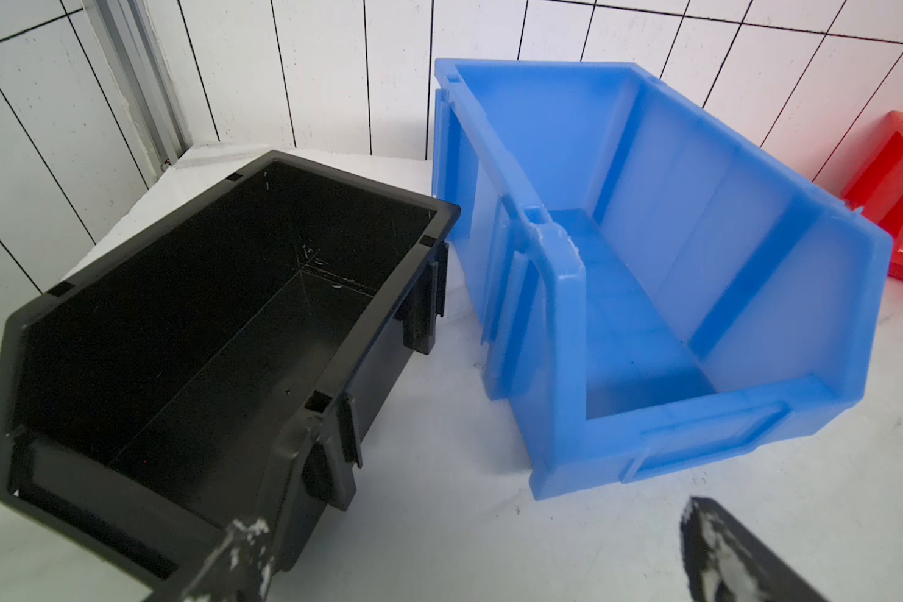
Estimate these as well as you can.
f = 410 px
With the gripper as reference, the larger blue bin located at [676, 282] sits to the right.
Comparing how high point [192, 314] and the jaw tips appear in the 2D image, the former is higher.
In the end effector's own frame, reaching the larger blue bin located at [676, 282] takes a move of 15.5 cm to the right, 3.2 cm down and 19.5 cm forward.
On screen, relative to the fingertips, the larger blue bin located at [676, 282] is higher.
